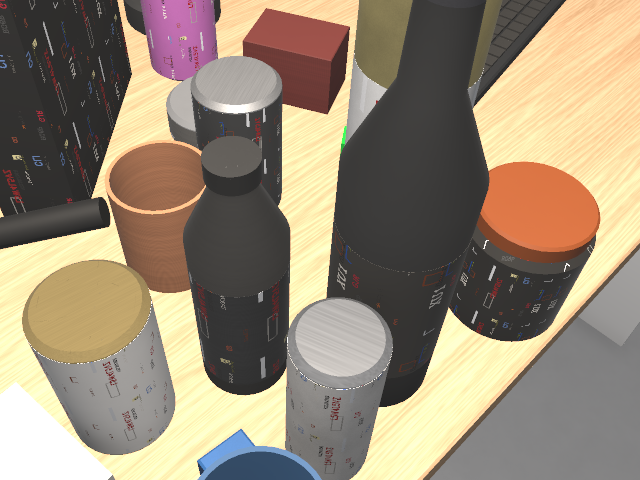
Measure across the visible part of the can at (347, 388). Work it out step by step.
Physical span: about 5.0 cm
Opposite edges: (286, 387), (382, 389)
Apparent span = sqrt((382 - 286)^2 + (389 - 387)^2) = 96 px
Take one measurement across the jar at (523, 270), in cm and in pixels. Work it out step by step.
Physical span: about 12.7 cm
Opposite edges: (503, 340), (554, 167)
Apparent span = sqrt((554 - 503)^2 + (340 - 167)^2) = 180 px
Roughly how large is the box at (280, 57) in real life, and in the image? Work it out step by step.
Physical span: about 10.2 cm
Opposite edges: (243, 49), (345, 72)
Apparent span = sqrt((345 - 243)^2 + (72 - 49)^2) = 105 px
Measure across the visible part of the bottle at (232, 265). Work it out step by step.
Physical span: about 5.6 cm
Opposite edges: (187, 265), (289, 265)
Apparent span = 289 - 187 = 102 px
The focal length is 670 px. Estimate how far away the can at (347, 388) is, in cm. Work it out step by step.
Depth = focal length * physical span / apparent span = 670 * 5.0 / 96 = 34.9 cm
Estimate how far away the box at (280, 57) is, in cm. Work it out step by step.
Depth = focal length * physical span / apparent span = 670 * 10.2 / 105 = 65.1 cm
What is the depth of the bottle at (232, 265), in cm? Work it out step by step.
Depth = focal length * physical span / apparent span = 670 * 5.6 / 102 = 36.8 cm
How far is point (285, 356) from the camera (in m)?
0.46
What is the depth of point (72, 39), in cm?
50.6
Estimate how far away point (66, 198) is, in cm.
52.3
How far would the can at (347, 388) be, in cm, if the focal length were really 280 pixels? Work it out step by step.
Depth = focal length * physical span / apparent span = 280 * 5.0 / 96 = 14.6 cm
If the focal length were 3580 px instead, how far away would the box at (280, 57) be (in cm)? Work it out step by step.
Depth = focal length * physical span / apparent span = 3580 * 10.2 / 105 = 347.8 cm
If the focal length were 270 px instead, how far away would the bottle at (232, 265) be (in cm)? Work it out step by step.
Depth = focal length * physical span / apparent span = 270 * 5.6 / 102 = 14.8 cm
